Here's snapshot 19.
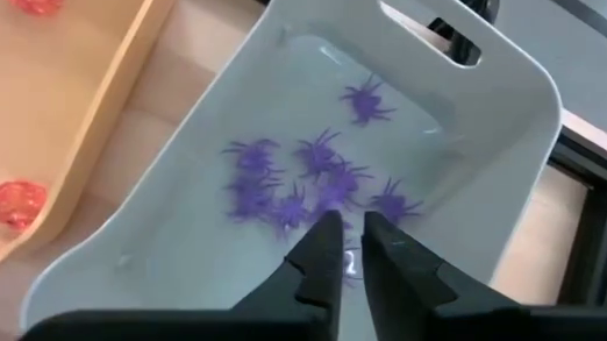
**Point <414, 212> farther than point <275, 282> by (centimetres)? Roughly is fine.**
Estimated 15 cm.

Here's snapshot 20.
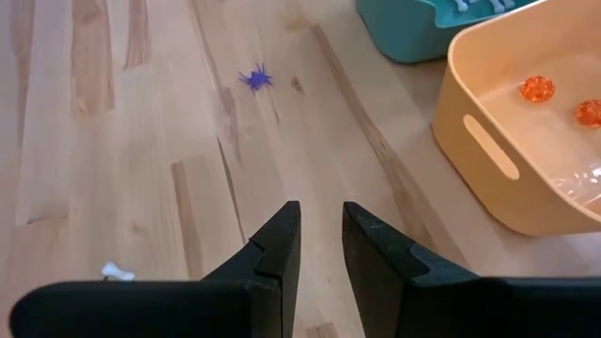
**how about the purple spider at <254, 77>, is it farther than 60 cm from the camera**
no

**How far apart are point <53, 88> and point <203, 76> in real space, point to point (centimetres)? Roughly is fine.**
The distance is about 16 cm.

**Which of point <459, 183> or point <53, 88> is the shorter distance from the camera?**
Point <459, 183> is nearer the lens.

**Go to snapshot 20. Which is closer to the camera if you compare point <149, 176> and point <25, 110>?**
Point <149, 176>, it seems.

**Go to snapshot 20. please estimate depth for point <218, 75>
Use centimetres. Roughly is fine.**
I'd estimate 30 cm.

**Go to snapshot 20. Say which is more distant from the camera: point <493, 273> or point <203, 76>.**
It's point <203, 76>.

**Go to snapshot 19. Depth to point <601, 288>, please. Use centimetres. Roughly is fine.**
Around 23 cm.

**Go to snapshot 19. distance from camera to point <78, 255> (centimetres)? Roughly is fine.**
I'd say 13 cm.

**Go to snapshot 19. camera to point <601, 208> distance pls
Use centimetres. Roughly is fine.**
Estimated at 24 cm.

